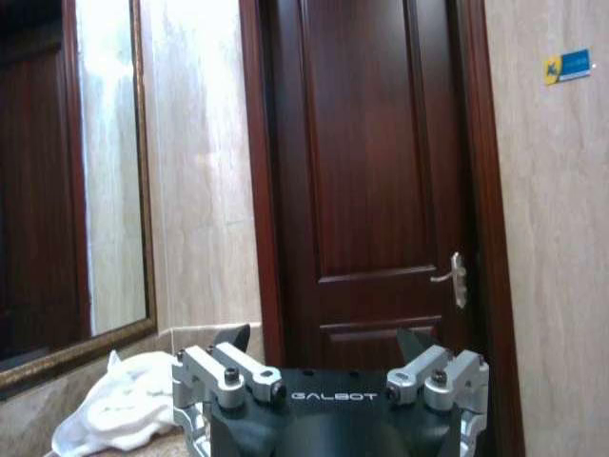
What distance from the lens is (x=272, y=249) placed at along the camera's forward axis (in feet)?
3.603

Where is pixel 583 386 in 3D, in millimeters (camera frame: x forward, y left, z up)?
(927, -832, -352)

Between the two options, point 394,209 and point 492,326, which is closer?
point 492,326

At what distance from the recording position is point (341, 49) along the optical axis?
3.879ft

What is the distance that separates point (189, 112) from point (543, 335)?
1.352m

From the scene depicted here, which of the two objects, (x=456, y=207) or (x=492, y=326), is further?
(x=456, y=207)

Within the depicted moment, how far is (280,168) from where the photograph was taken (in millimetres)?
1213

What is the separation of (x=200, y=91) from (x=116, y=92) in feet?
1.203

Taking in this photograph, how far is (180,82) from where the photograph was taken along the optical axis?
1221 millimetres

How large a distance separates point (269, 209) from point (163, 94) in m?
0.580

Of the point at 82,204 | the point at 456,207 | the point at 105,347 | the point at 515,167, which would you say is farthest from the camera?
the point at 82,204

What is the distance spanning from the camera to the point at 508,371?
3.105 ft

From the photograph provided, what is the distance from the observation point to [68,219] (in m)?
1.338

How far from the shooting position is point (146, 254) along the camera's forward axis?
1061mm

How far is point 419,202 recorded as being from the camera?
111.4 centimetres

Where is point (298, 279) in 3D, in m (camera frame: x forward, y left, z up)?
(1.194, 0.036, -0.140)

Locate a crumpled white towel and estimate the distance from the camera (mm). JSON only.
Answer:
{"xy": [119, 409], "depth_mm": 717}

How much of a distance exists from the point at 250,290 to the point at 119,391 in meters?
0.480
